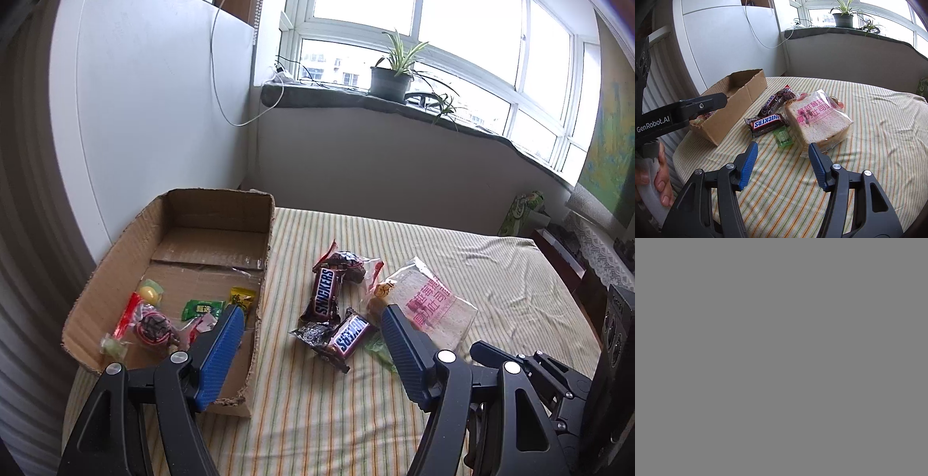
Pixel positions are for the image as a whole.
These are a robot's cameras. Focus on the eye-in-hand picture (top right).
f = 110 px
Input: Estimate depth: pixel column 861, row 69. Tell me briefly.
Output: About 535 mm from the camera.
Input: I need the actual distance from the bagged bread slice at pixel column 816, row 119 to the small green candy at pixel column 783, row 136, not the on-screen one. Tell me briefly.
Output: My estimate is 62 mm.
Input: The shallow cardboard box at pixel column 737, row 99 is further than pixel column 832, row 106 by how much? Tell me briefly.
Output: Depth difference is 64 mm.
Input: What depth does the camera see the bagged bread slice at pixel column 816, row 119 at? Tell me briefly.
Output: Its depth is about 164 mm.
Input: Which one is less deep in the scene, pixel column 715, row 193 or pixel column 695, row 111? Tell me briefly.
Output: Going with pixel column 695, row 111.
